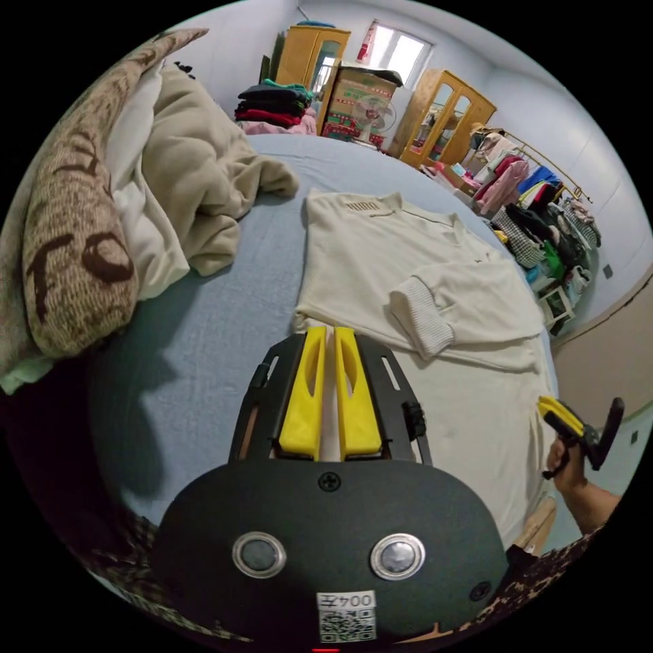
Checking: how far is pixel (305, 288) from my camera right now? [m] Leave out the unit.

0.20

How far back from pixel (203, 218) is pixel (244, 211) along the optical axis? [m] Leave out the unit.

0.07

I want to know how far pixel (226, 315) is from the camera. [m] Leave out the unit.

0.19

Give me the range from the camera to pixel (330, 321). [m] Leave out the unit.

0.20

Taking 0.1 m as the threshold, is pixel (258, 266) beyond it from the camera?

Yes.

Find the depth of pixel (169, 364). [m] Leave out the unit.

0.16

